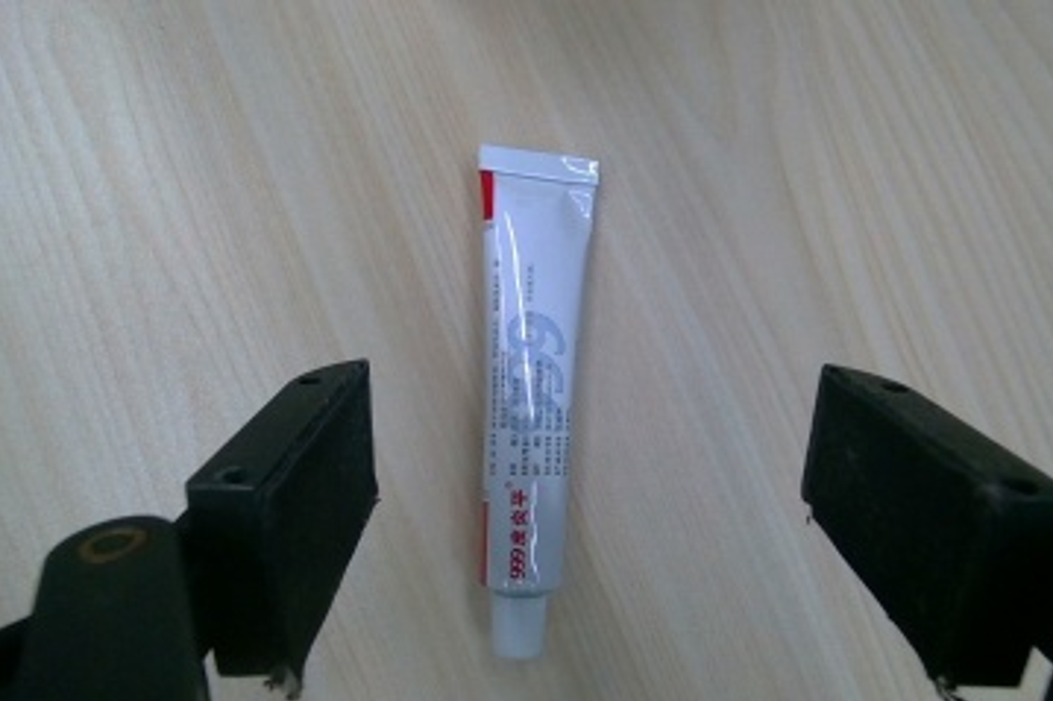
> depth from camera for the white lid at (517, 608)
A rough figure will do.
I'd say 16 centimetres.
